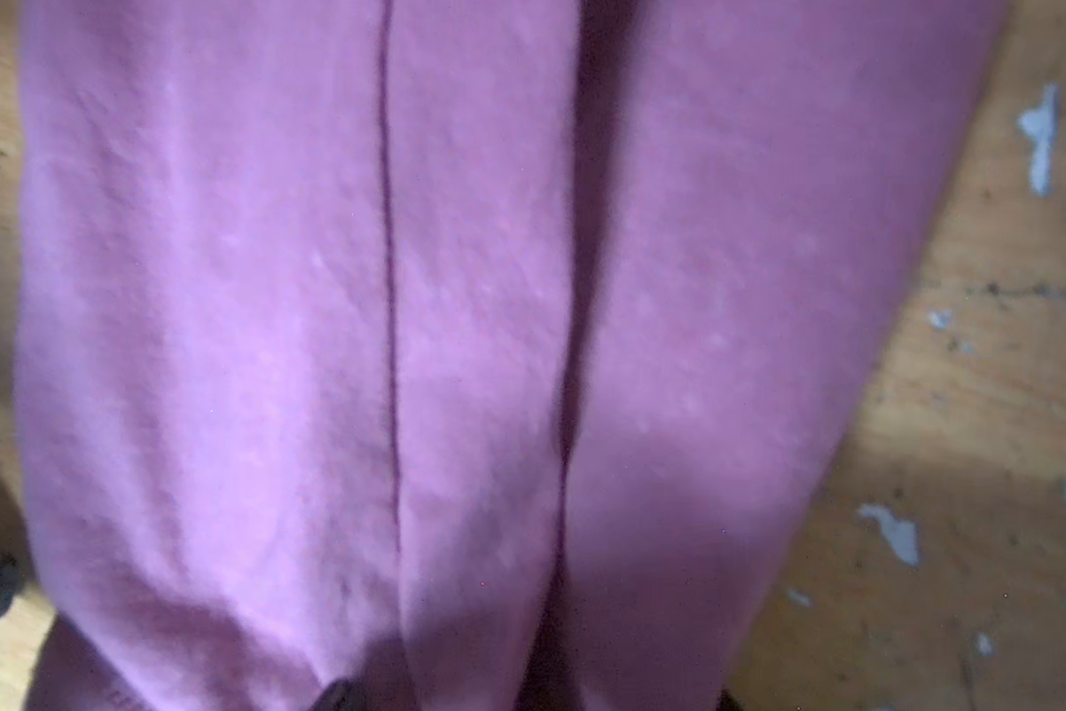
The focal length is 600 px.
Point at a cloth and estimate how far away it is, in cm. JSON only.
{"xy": [497, 133], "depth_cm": 7.9}
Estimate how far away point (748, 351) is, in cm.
8.3
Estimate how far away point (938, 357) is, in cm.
8.2
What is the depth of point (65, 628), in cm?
12.5
